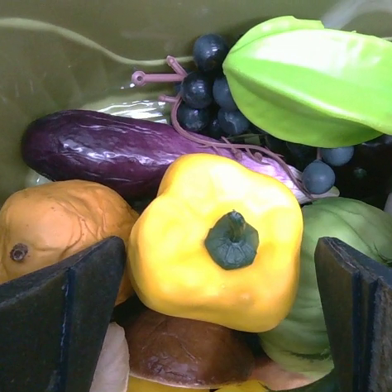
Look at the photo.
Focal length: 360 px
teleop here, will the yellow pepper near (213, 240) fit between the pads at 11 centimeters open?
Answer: yes
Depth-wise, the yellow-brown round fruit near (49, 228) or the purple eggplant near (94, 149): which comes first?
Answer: yellow-brown round fruit
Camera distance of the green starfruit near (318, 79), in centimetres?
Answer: 14.5
